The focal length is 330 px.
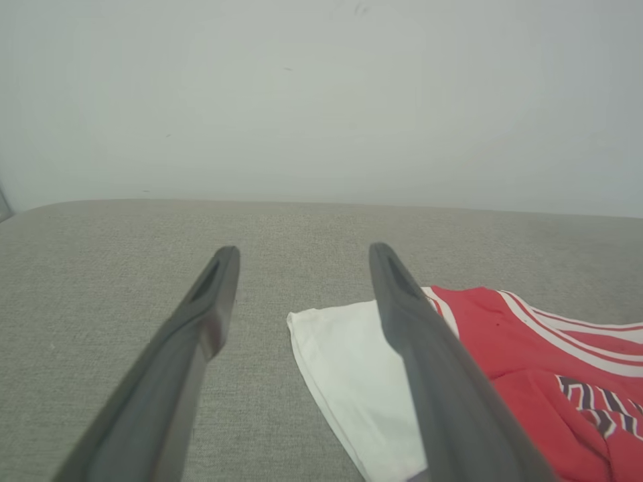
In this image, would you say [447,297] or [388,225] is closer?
[447,297]

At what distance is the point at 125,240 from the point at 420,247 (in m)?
0.33

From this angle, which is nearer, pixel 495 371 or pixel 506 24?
pixel 495 371

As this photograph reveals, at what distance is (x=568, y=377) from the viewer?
224mm

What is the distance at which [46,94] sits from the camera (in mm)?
511

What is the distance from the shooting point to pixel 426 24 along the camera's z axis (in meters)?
0.50

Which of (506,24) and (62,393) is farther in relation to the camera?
(506,24)

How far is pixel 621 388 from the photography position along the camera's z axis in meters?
0.22

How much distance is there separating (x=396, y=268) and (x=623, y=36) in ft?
2.44

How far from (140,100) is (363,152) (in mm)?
388

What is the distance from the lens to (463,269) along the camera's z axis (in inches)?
13.64

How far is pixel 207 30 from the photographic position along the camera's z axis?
482 mm

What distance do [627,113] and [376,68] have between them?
0.50 m

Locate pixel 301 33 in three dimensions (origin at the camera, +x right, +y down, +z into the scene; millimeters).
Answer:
(-32, -319, 493)

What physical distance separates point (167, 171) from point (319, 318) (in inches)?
18.48

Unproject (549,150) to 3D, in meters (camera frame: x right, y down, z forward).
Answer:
(0.442, -0.175, 0.624)

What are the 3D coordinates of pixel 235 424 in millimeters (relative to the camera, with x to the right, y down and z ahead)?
(-53, 114, 205)

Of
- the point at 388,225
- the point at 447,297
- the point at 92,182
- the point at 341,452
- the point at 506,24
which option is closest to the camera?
the point at 341,452

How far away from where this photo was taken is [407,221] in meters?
0.43

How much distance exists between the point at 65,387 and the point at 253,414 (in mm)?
130

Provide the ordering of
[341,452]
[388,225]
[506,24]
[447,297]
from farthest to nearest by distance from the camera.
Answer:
[506,24] > [388,225] > [447,297] > [341,452]

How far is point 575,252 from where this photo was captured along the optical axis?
396 mm

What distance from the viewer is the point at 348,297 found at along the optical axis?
30.0 centimetres
